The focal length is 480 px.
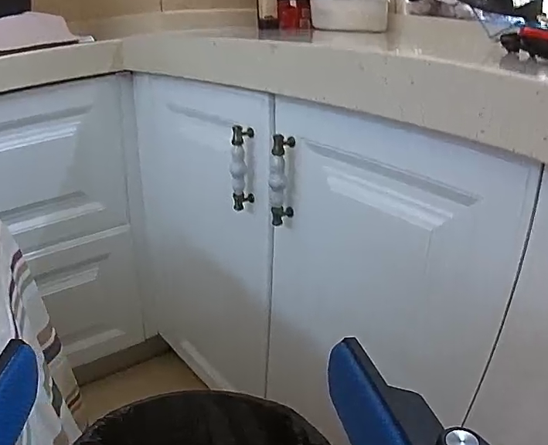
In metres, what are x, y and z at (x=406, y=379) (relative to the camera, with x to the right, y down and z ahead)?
(0.161, 0.181, 0.526)

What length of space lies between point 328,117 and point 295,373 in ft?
1.28

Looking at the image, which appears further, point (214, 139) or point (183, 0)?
point (183, 0)

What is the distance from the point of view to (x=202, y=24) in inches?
38.69

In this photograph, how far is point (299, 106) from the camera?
0.55 metres

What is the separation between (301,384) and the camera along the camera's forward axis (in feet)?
2.29

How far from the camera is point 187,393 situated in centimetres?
49.8

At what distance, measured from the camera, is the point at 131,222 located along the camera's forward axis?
0.97 m

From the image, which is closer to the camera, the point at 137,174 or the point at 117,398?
the point at 137,174

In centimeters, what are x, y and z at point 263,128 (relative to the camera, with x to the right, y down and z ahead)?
(-1.1, -12.0, 60.8)

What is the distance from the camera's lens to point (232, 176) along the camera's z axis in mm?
637

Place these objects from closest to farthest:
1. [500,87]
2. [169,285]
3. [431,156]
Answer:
1. [500,87]
2. [431,156]
3. [169,285]

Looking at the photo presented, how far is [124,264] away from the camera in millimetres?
993

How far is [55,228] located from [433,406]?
0.73 metres

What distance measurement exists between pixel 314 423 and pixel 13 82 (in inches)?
29.34

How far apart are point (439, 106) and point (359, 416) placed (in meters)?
0.33

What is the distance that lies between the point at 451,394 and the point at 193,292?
55.2cm

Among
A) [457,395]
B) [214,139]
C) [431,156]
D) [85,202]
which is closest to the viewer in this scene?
[431,156]

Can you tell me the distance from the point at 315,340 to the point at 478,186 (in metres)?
0.33

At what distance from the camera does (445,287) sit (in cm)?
46.0

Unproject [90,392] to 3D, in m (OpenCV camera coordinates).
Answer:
(-0.421, 0.408, 1.018)

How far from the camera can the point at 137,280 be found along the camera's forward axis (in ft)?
3.38

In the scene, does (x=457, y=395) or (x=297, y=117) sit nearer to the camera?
(x=457, y=395)
